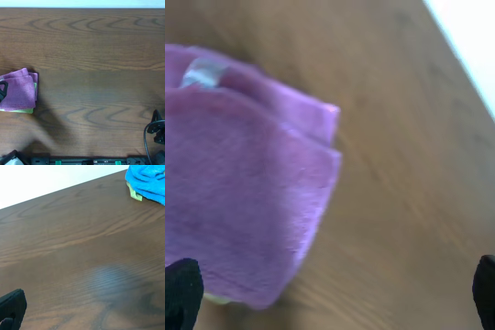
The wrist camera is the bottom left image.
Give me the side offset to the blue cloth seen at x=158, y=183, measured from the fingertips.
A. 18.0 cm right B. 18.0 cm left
A. 18.0 cm right
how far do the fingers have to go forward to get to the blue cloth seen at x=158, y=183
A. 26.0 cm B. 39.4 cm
B. 39.4 cm
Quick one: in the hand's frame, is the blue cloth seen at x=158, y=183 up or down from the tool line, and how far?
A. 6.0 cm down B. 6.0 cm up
B. 6.0 cm up
